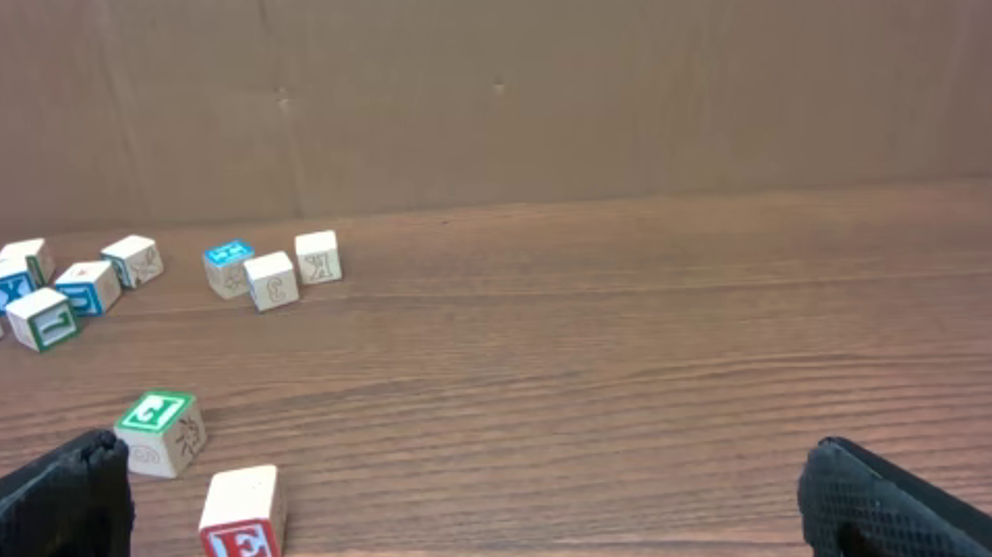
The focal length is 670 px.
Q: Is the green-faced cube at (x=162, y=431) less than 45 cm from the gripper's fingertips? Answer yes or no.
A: Yes
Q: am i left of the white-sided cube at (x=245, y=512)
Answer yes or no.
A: No
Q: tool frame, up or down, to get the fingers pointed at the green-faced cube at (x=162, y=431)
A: Down
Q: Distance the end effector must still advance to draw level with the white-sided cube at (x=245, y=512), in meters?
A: 0.137 m
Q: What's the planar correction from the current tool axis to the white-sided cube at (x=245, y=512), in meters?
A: 0.102 m to the left; 0.161 m down
